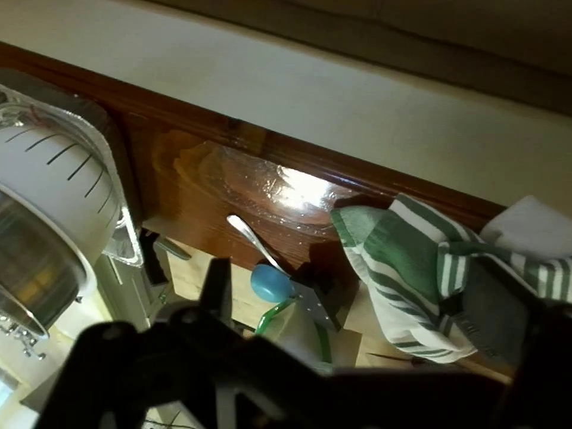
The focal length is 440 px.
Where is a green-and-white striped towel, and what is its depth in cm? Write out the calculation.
Location: (410, 248)
Edge pixels: (370, 295), (564, 216)
Apparent span = sqrt((564 - 370)**2 + (295 - 216)**2) = 209 px
Actual span ~ 20.8 cm
Depth = focal length * actual span / apparent span = 440 * 20.8 / 209 = 43.8 cm
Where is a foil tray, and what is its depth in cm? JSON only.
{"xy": [0, 99], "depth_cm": 60.1}
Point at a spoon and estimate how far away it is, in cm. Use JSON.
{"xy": [235, 221], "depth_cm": 60.6}
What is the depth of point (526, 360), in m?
0.090
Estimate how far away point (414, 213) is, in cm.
41.6
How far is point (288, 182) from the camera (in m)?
0.521
